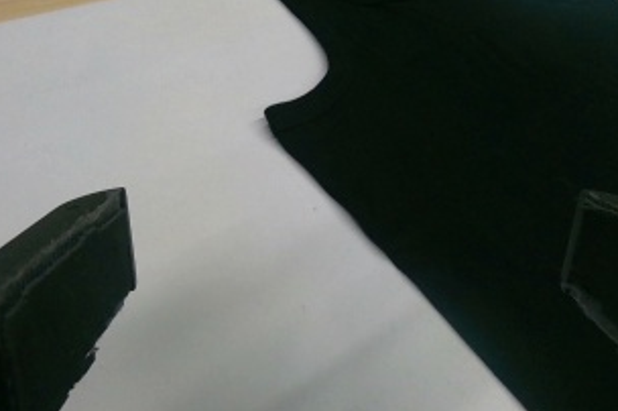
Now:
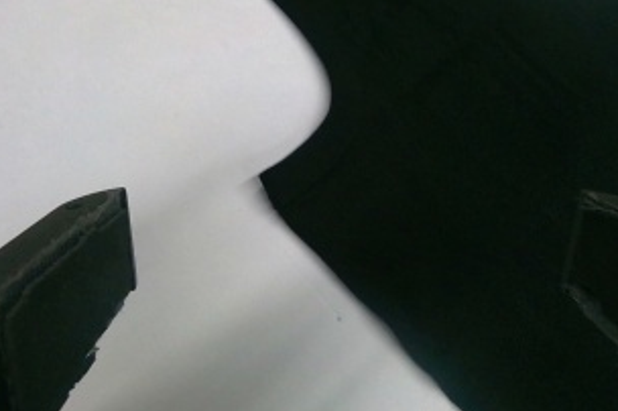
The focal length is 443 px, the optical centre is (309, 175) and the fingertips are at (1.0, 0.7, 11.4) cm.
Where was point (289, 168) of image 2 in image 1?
[288, 108]
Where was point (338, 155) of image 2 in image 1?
[328, 103]
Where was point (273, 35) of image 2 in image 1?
[288, 33]
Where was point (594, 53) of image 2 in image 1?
[562, 52]
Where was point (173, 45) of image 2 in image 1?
[212, 37]
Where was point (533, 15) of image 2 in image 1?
[508, 24]
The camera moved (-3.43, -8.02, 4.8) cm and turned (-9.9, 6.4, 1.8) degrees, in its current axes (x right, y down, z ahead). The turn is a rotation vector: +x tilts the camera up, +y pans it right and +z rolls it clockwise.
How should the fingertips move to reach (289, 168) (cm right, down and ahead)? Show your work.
Same point in image 1: (288, 108)
Lens distortion: small
With the camera's turn undone = (288, 108) rotated by (9.9, -6.4, -1.8) degrees = (232, 27)
Disparity in y = 27 - 168 = -141 px
Pixels from centre = 27 - 175 = -148 px
Depth = (focal length * move down - pixels from centre * move ahead) / disparity = (443 * (-8.02) - (-148) * 4.8) / (-141) = (-3552.86 - (-710.4)) / (-141) = -2842.46 / (-141) = 20.2 cm
Right of the camera = (x - centre x) * depth / focal length = (289 - 309) * 20.2 / 443 = -0.9 cm
Down from the camera = (y - centre y) * depth / focal length = (168 - 175) * 20.2 / 443 = -0.3 cm
Offset = (right, down, depth) - fingertips = (-0.9, -0.3, 20.2) - (1.0, 0.7, 11.4) = (-1.9, -1.0, 8.8) cm
Between the fingers? no
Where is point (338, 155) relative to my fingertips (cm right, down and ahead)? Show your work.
Same point in image 1: (328, 103)
Lens distortion: small
With the camera's turn undone = (328, 103) rotated by (9.9, -6.4, -1.8) degrees = (274, 21)
Disparity in y = 21 - 155 = -134 px
Pixels from centre = 21 - 175 = -154 px
Depth = (focal length * move down - pixels from centre * move ahead) / disparity = (443 * (-8.02) - (-154) * 4.8) / (-134) = (-3552.86 - (-739.2)) / (-134) = -2813.66 / (-134) = 21.0 cm
Right of the camera = (x - centre x) * depth / focal length = (338 - 309) * 21.0 / 443 = 1.4 cm
Down from the camera = (y - centre y) * depth / focal length = (155 - 175) * 21.0 / 443 = -0.9 cm
Offset = (right, down, depth) - fingertips = (1.4, -0.9, 21.0) - (1.0, 0.7, 11.4) = (0.4, -1.6, 9.6) cm
Between the fingers? no
